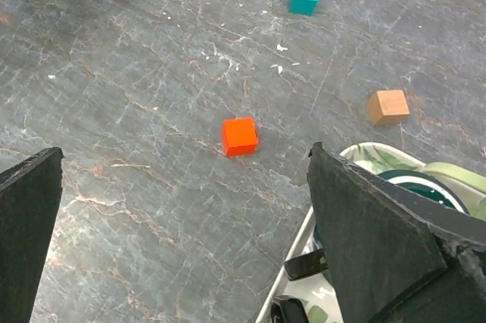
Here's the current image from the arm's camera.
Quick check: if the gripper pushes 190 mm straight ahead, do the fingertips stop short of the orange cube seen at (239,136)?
No.

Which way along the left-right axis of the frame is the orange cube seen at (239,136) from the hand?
Right.

